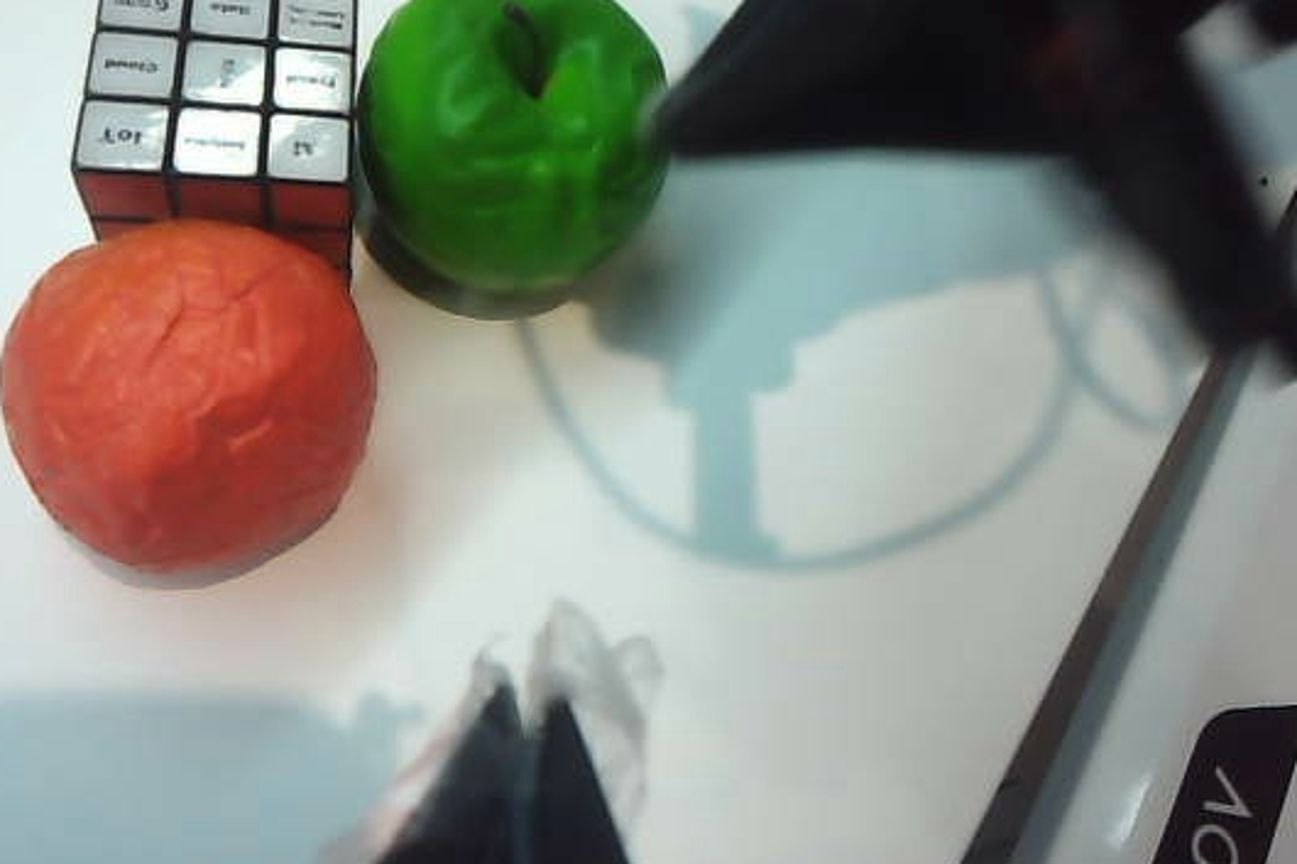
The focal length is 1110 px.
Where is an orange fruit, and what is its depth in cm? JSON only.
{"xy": [189, 373], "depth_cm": 20.4}
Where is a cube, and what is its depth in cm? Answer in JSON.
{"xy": [216, 104], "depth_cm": 24.6}
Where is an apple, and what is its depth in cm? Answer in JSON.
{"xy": [510, 86], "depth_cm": 25.3}
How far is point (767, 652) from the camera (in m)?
0.279
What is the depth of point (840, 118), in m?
0.197
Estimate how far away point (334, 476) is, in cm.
23.2
